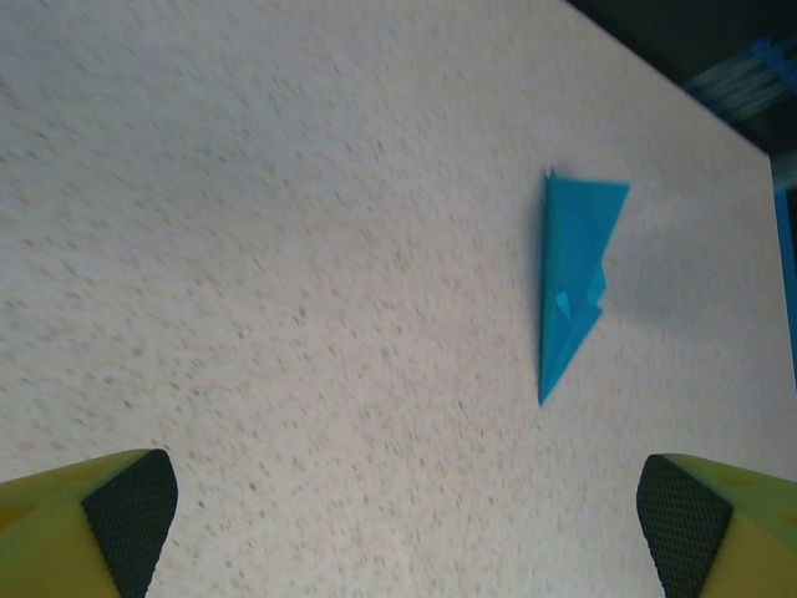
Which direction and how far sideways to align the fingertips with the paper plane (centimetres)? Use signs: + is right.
+13.5
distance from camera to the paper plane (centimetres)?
40.1
